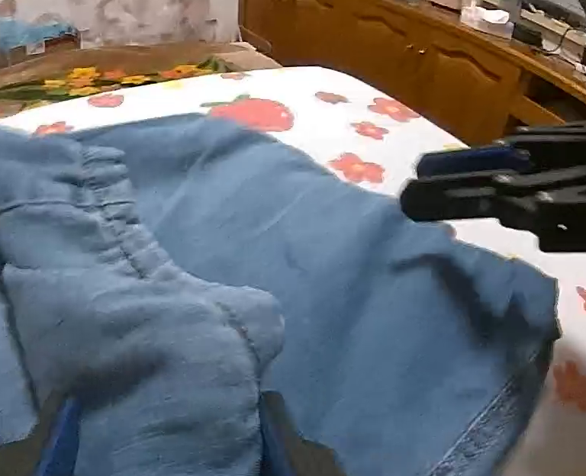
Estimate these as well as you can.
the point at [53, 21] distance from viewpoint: 165 cm
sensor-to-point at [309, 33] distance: 181 cm
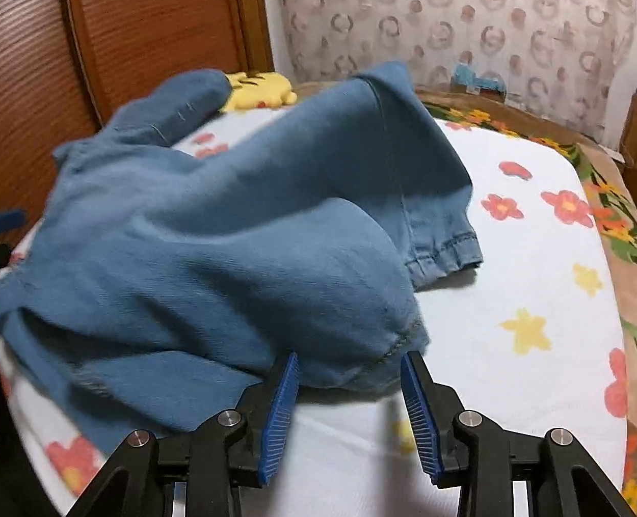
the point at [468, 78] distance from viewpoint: 150 cm
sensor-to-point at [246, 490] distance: 13 cm
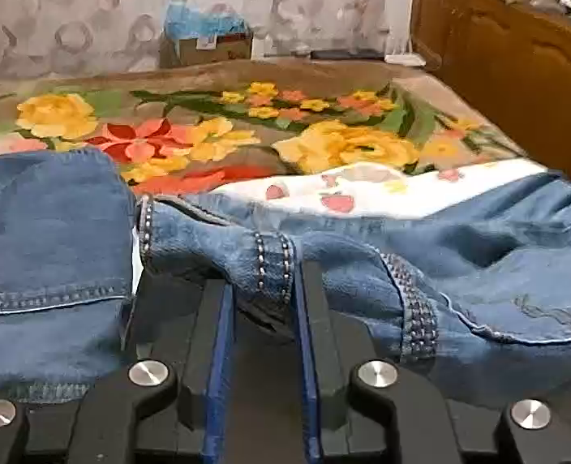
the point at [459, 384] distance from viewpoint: 14 cm
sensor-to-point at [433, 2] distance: 197 cm
